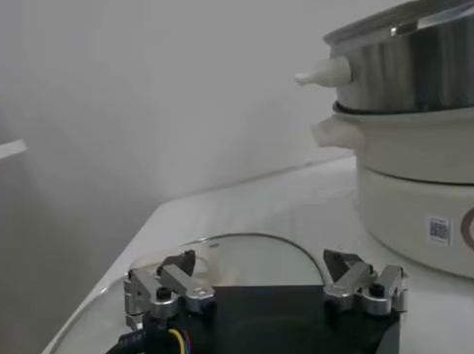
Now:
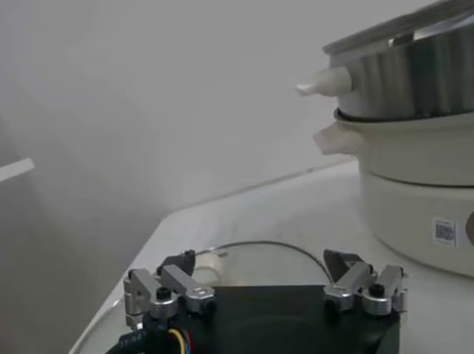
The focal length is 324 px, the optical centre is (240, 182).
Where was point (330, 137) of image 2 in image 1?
[328, 129]
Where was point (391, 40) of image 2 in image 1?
[393, 29]
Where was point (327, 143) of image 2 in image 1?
[324, 136]
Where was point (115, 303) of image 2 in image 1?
[103, 291]
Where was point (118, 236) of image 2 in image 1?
[112, 223]
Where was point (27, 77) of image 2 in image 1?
[24, 58]
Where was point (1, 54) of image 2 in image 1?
out of view
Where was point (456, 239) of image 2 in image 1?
[451, 238]
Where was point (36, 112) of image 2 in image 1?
[32, 94]
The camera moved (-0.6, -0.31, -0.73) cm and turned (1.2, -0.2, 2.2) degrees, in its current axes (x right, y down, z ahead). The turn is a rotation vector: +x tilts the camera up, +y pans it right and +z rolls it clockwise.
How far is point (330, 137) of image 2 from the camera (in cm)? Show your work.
In image 1: (328, 129)
Lens distortion: small
Corrected for the turn = (328, 129) rotated by (-1.2, 0.2, -2.2) degrees = (327, 133)
Disparity in y = 133 − 137 = -4 px, too small to triangulate
Depth by eye ≈ 32.8 cm
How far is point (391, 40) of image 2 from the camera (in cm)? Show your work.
In image 1: (393, 29)
Lens distortion: small
Corrected for the turn = (393, 29) rotated by (-1.2, 0.2, -2.2) degrees = (387, 31)
Disparity in y = 31 − 40 = -9 px, too small to triangulate
Depth by eye ≈ 23.1 cm
